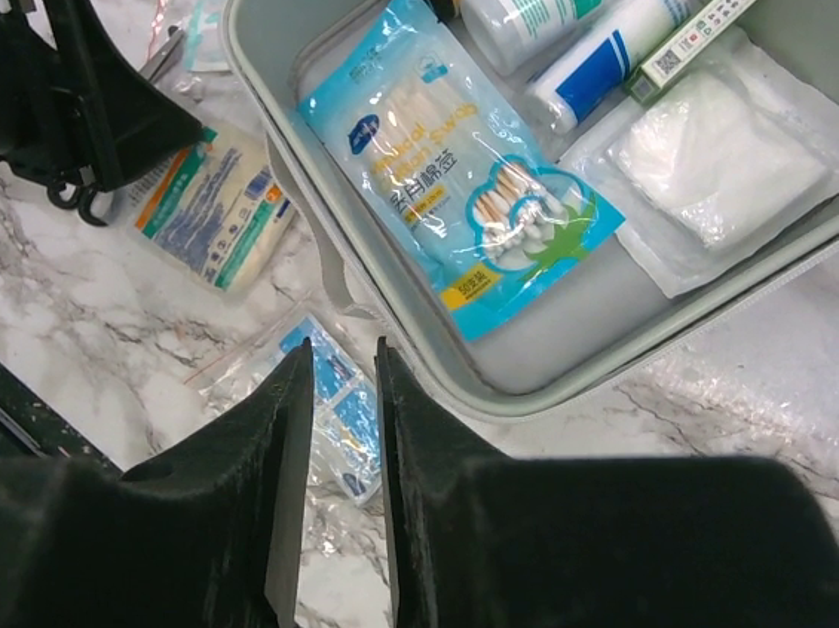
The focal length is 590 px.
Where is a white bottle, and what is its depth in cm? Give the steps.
Pixel: (652, 6)
Edges: (589, 33), (630, 73)
Span in the image = sqrt((630 - 589)**2 + (73 - 33)**2) = 57 px
Real span ~ 2.8 cm
Distance from the camera = focal length * real span / span in the image = 590 * 2.8 / 57 = 29.0 cm
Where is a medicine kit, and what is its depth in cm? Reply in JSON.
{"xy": [603, 318], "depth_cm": 28.4}
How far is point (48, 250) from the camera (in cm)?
39.6
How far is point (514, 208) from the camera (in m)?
0.280
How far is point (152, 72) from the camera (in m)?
0.390
